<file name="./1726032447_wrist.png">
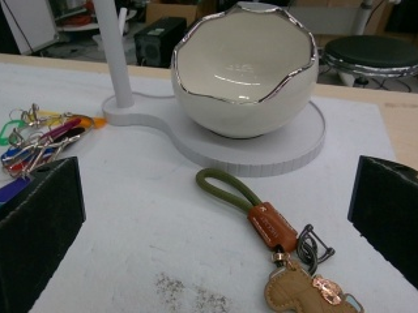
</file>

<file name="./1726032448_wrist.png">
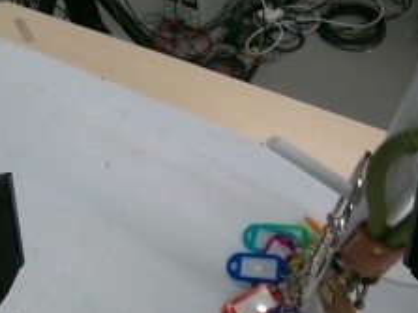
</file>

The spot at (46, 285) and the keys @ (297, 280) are 0.198m apart.
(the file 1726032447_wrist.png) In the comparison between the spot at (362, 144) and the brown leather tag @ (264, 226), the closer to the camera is the brown leather tag @ (264, 226).
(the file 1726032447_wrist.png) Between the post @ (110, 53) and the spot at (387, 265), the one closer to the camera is the spot at (387, 265).
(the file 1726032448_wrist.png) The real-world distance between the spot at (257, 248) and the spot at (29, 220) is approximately 0.205m.
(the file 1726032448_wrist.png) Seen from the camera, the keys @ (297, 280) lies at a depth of 0.279m.
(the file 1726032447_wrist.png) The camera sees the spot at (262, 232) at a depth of 0.208m.
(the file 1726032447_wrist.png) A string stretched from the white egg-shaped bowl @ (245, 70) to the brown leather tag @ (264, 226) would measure 0.183m.
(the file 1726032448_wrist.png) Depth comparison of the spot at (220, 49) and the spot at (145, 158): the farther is the spot at (220, 49).
